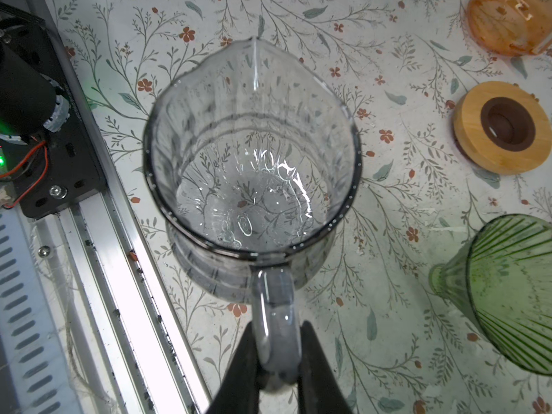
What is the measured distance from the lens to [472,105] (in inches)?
9.56

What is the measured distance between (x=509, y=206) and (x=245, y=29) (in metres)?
0.357

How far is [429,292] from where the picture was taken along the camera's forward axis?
0.227 meters

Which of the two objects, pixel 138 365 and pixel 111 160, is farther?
pixel 111 160

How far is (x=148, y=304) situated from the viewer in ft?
0.700

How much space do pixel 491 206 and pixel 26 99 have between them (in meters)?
0.460

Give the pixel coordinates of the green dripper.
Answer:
(527, 304)

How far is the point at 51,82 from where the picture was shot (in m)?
0.232

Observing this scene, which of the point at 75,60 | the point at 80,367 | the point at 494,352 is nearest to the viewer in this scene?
the point at 80,367

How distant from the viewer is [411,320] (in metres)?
0.221

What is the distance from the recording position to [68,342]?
198 millimetres

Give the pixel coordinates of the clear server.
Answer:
[255, 179]

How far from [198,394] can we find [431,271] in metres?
0.239

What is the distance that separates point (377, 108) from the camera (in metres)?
0.265

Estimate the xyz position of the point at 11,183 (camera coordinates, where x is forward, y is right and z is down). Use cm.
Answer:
(21.8, -24.4, -2.0)

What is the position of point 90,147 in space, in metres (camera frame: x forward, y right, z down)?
(0.234, -0.185, -0.056)

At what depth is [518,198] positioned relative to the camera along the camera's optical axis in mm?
253

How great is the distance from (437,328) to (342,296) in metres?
0.096

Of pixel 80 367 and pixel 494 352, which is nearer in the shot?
pixel 80 367
